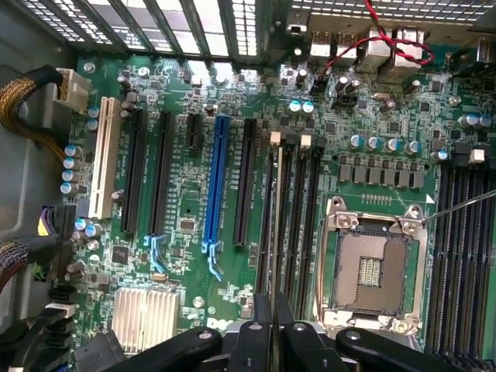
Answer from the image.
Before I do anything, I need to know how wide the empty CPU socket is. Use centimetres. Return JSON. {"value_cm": 4.8}
